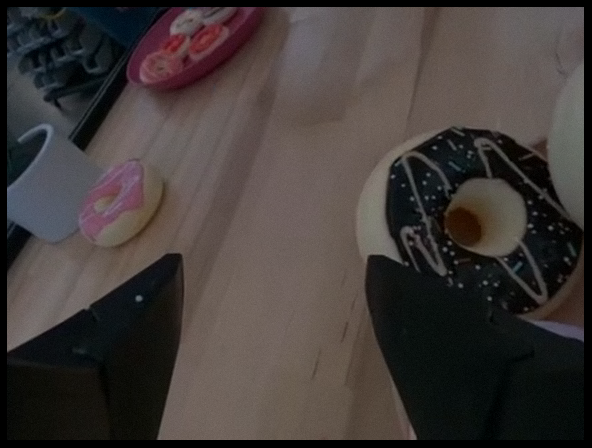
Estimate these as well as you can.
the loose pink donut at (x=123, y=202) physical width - 7.7 centimetres
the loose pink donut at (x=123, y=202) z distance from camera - 34.9 centimetres
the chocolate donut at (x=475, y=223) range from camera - 17.0 centimetres
